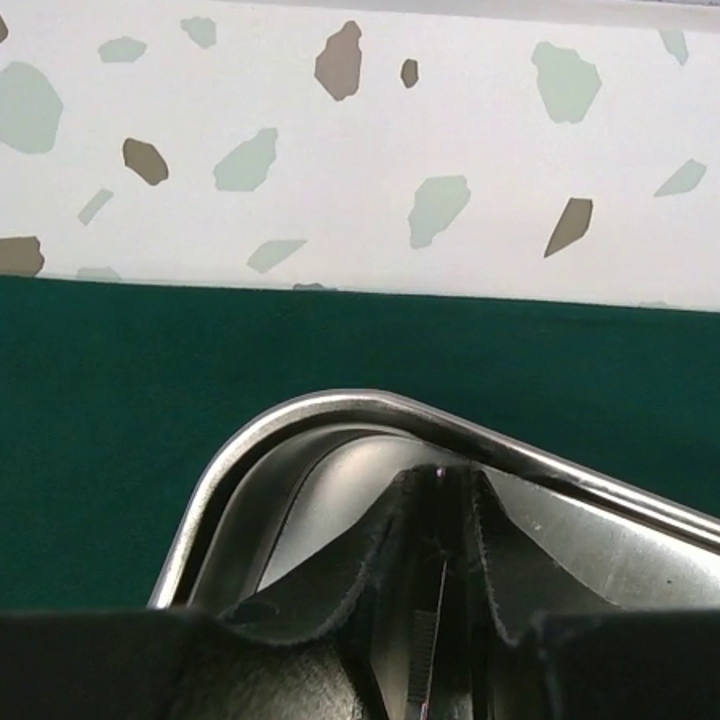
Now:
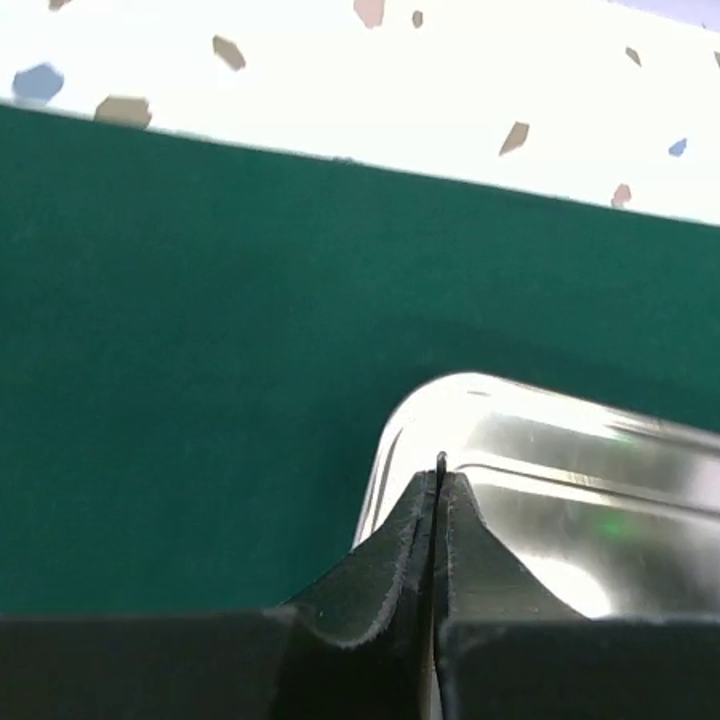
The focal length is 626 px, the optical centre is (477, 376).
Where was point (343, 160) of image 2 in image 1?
[306, 288]
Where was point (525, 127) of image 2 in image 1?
[587, 205]
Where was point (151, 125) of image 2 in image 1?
[43, 270]
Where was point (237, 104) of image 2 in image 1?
[157, 229]
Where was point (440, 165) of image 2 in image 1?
[454, 280]
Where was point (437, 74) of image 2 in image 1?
[443, 147]
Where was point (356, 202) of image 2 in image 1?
[326, 349]
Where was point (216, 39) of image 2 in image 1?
[128, 144]
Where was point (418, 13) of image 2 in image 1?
[410, 64]
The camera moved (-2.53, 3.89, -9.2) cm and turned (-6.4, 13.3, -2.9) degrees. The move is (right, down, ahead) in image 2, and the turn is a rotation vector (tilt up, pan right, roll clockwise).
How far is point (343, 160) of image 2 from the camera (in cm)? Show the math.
In image 1: (306, 288)
Lens distortion: small
Corrected for the turn = (306, 288) rotated by (6.4, -13.3, 2.9) degrees = (137, 189)
Disparity in x = 137 − 343 = -206 px
Pixels from centre = 137 − 477 = -340 px
Depth = (focal length × move right − pixels from centre × move ahead) ÷ disparity = (626 × (-2.53) − (-340) × (-9.2)) ÷ (-206) = (-1583.78 − 3128) ÷ (-206) = -4711.78 ÷ (-206) = 22.9 cm
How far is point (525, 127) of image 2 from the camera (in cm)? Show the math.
In image 1: (587, 205)
Lens distortion: small
Corrected for the turn = (587, 205) rotated by (6.4, -13.3, 2.9) degrees = (452, 133)
Disparity in x = 452 − 525 = -73 px
Pixels from centre = 452 − 477 = -25 px
Depth = (focal length × move right − pixels from centre × move ahead) ÷ disparity = (626 × (-2.53) − (-25) × (-9.2)) ÷ (-73) = (-1583.78 − 230) ÷ (-73) = -1813.78 ÷ (-73) = 24.8 cm
